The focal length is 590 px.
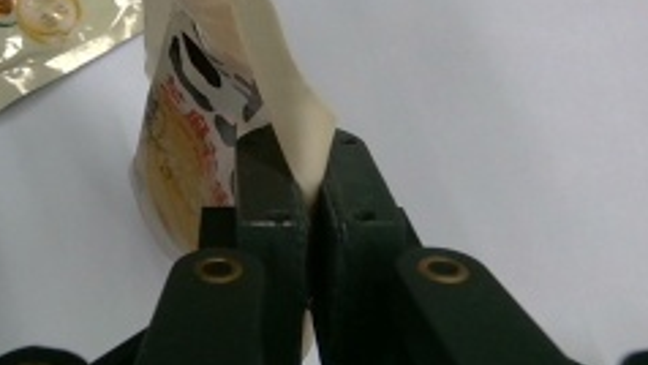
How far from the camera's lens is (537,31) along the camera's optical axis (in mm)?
353

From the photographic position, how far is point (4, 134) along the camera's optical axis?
9.43 inches

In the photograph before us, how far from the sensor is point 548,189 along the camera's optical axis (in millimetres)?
337

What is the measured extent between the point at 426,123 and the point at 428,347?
0.859 ft

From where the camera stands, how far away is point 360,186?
0.283ft

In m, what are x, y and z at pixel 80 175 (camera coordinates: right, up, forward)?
(-0.107, 0.003, 0.249)

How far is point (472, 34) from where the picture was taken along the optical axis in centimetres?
33.6

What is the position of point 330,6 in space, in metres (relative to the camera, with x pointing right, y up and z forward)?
(0.003, 0.092, 0.307)

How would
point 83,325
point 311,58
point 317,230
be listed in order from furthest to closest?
point 311,58, point 83,325, point 317,230

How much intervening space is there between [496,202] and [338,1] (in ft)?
0.439

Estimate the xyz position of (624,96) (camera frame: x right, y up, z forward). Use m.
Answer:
(0.173, 0.051, 0.367)

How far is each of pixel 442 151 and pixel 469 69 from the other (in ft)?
0.167

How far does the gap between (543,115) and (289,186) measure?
289mm

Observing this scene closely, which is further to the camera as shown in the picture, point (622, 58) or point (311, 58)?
point (622, 58)

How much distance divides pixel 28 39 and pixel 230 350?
0.233m

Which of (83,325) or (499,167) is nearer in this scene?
(83,325)

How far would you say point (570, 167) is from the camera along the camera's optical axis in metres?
0.345

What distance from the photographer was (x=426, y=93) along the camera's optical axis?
12.57 inches

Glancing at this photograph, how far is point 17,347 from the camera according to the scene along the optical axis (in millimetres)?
234

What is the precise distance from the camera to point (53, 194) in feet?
0.799

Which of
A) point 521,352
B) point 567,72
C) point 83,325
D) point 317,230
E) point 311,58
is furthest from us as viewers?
point 567,72

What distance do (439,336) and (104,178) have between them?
221 millimetres

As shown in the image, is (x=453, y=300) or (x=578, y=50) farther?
(x=578, y=50)
